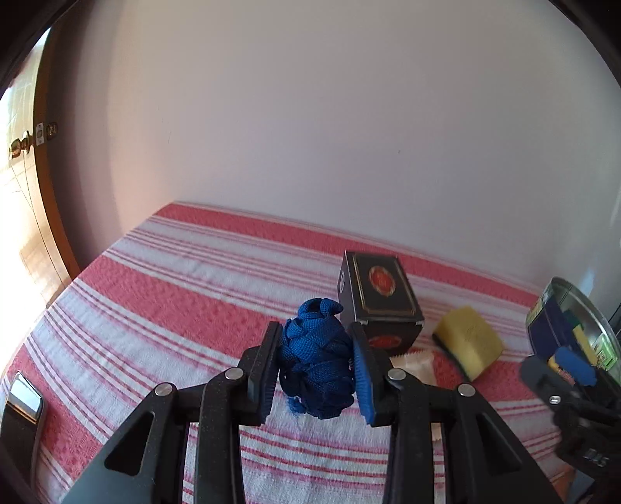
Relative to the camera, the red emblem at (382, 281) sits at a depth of 19 centimeters.
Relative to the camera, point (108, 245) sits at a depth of 49 centimeters.
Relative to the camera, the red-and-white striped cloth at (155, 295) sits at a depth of 20 centimeters.
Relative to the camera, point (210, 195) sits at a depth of 37 centimeters.
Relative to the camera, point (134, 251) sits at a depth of 25 centimeters.
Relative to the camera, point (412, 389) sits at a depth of 7 centimeters.
